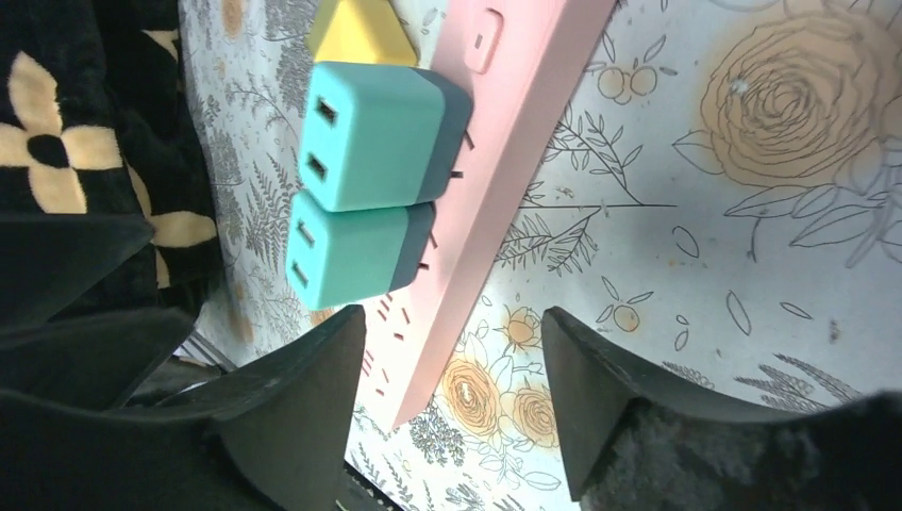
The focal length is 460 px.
Operator: Which would be the incorrect pick if the instruction was 'take the one on the right in this view', the pink power strip or the yellow plug?
A) the pink power strip
B) the yellow plug
Robot: B
Operator: Measuring how far the pink power strip is from the yellow plug, with the tape's end hooked on the pink power strip, which way does the tape run across the photo: right or left?
A) left
B) right
Robot: A
